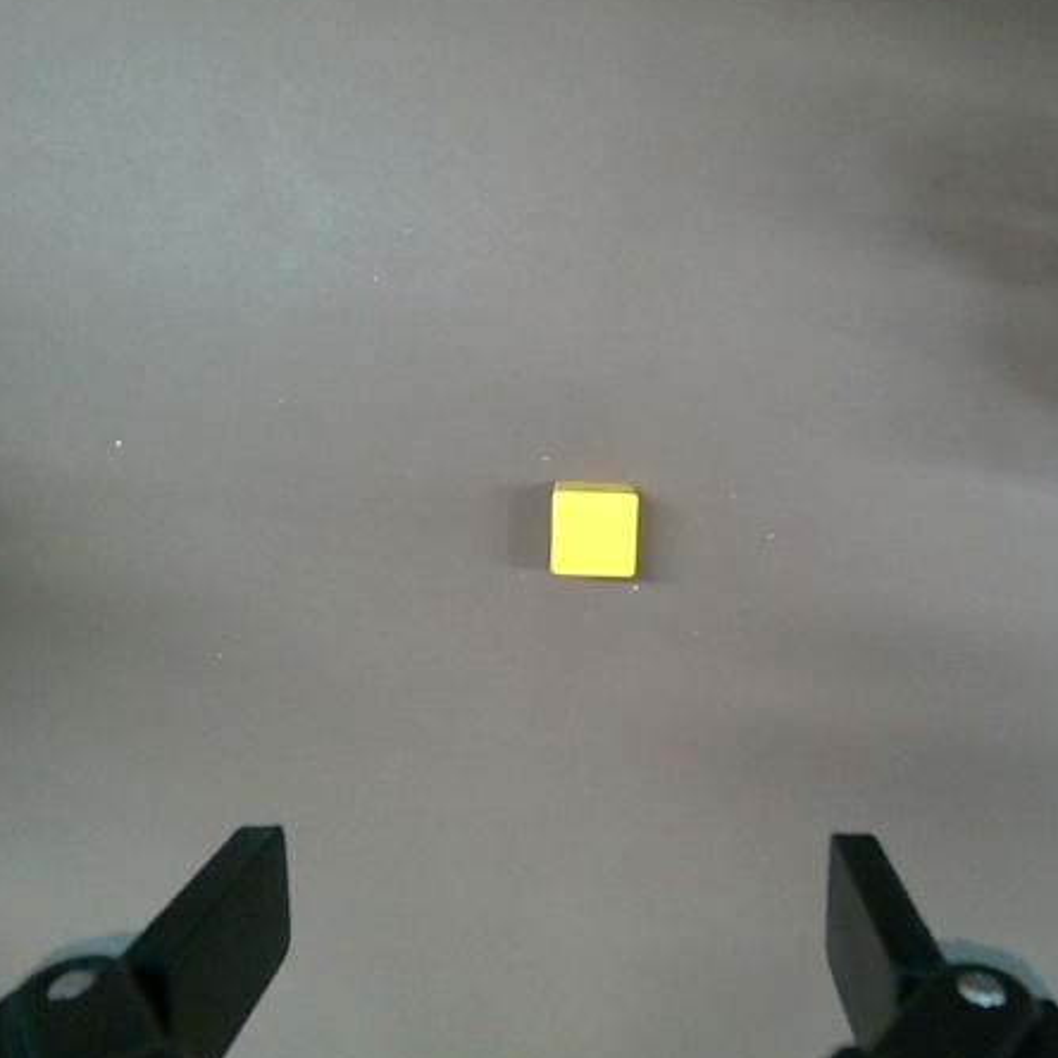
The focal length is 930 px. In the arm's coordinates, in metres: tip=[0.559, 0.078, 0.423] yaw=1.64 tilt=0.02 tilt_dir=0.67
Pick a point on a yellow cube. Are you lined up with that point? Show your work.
Yellow cube: at (592, 511)
Where the gripper would land: (594, 536)
Offset right in the picture ≈ -0.002 m
Offset up in the picture ≈ 0.015 m
Picture right, in the arm's axes = (cos(yaw), sin(yaw)) = (cos(1.64), sin(1.64)) = (-0.069, 0.998)
Picture up, in the arm's axes = (-sin(yaw), cos(yaw)) = (-0.998, -0.069)
Move = offset right × picture right + offset up × picture up = -0.002 × (-0.069, 0.998) + 0.015 × (-0.998, -0.069) = (-0.015, -0.003) m
Target = tip + move = (0.559, 0.078) + (-0.015, -0.003) = (0.544, 0.075) m
Distance to move = √((-0.015)² + (-0.003)²) = 0.015 m
Lined up (within 0.02 m)? 0.015 < 0.02, so yes
